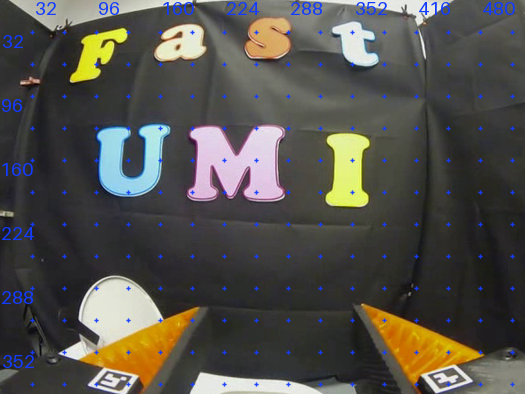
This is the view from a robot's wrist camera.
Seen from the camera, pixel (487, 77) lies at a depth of six hundred ninety-three millimetres.
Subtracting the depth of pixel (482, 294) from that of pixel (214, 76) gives four hundred twenty-nine millimetres.
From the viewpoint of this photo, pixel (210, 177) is one thousand one hundred twenty-four millimetres away.
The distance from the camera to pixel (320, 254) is one thousand ninety-seven millimetres.
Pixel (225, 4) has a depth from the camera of one thousand one hundred forty-seven millimetres.
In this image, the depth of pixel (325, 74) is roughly one thousand one hundred nineteen millimetres.
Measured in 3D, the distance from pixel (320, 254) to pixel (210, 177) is five hundred fifty millimetres.
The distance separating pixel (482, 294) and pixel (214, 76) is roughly one thousand four hundred thirty-nine millimetres.
